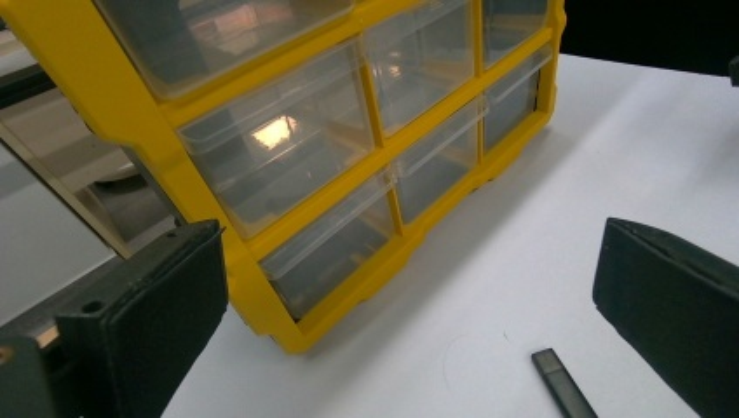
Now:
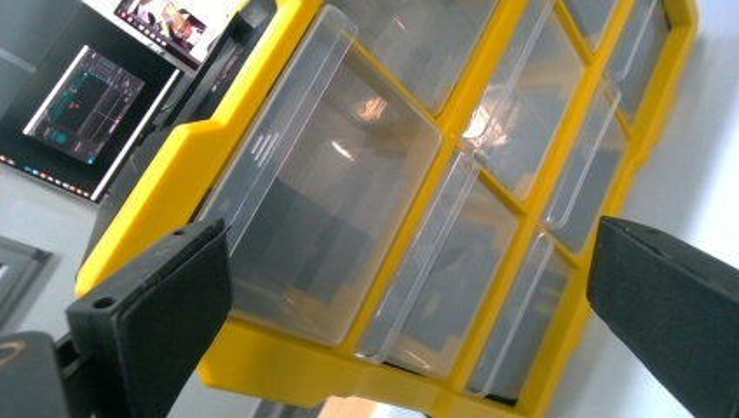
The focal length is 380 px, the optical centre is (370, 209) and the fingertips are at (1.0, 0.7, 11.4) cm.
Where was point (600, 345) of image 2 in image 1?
[385, 306]
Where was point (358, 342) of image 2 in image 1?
[189, 122]
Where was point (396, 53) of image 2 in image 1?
out of view
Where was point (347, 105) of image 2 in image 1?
out of view
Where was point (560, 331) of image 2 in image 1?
[360, 278]
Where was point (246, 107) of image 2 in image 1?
out of view
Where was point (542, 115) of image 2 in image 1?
[426, 92]
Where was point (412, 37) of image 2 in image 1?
out of view
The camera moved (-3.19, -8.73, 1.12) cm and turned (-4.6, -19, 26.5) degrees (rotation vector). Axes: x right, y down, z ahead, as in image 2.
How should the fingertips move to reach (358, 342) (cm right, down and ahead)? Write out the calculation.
In image 1: (189, 122)
Lens distortion: small
Without the rotation = (189, 122) rotated by (4.6, 19, -26.5) degrees = (298, 156)
Shift in y = 156 - 342 = -186 px
Pixels from centre = 156 - 209 = -53 px
Depth = (focal length * move down - pixels from centre * move ahead) / shift = (380 * (-8.73) - (-53) * 1.12) / (-186) = (-3317.4 - (-59.36)) / (-186) = -3258.04 / (-186) = 17.5 cm
Right of the camera = (x - centre x) * depth / focal length = (358 - 370) * 17.5 / 380 = -0.6 cm
Down from the camera = (y - centre y) * depth / focal length = (342 - 209) * 17.5 / 380 = 6.1 cm
From the fingertips = (right, down, depth) - fingertips = (-0.6, 6.1, 17.5) - (1.0, 0.7, 11.4) = (-1.6, 5.4, 6.1) cm
Is that point where the fingertips would close? no
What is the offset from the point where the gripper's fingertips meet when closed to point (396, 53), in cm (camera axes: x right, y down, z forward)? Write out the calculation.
In image 1: out of view, so can't triangulate
Depth by eye ~ 17.3 cm
Right of the camera = (x - centre x) * depth / focal length = (396 - 370) * 17.3 / 380 = 1.2 cm
Down from the camera = (y - centre y) * depth / focal length = (53 - 209) * 17.3 / 380 = -7.1 cm
From the fingertips = (right, down, depth) - fingertips = (1.2, -7.1, 17.3) - (1.0, 0.7, 11.4) = (0.2, -7.8, 5.9) cm
Is that point where the fingertips would close? no
